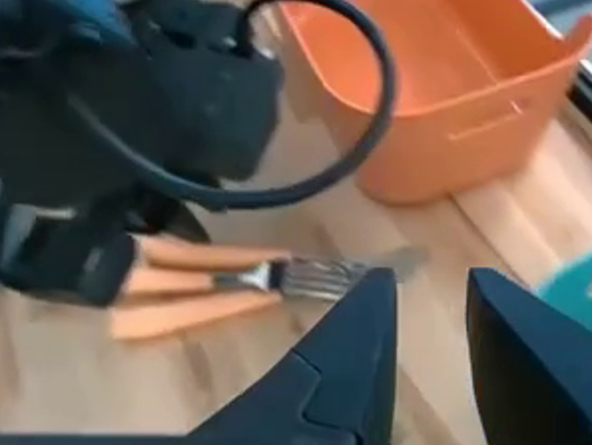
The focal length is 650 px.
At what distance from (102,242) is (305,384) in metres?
0.24

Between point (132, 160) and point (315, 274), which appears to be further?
point (315, 274)

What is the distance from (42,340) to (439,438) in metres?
0.26

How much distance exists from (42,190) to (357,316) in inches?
6.90

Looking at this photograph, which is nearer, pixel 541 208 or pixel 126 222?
pixel 126 222

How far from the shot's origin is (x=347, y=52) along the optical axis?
56.4 cm

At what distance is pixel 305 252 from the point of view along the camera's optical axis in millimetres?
462

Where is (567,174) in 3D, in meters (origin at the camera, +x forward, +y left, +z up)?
(0.465, -0.204, 0.036)

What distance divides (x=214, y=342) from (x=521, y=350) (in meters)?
0.37

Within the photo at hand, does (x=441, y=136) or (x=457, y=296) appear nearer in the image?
(x=441, y=136)

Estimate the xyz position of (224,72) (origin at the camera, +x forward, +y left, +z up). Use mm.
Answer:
(290, 31, 66)

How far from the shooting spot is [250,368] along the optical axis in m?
0.42

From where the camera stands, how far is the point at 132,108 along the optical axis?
0.22 meters

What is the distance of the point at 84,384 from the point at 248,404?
396 millimetres

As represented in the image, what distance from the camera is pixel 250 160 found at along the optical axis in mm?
285

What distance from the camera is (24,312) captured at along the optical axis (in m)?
0.47

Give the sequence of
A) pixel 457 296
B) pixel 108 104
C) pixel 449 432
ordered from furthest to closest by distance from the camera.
pixel 457 296 → pixel 449 432 → pixel 108 104

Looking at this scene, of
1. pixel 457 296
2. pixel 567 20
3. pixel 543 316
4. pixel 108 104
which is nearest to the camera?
pixel 543 316

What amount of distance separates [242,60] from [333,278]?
19.2cm

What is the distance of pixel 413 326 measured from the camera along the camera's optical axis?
41.8cm

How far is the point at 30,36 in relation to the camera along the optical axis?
0.642 feet

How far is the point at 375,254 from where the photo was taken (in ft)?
1.48

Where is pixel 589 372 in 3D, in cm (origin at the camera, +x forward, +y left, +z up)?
(6.8, -3.2, -1.6)
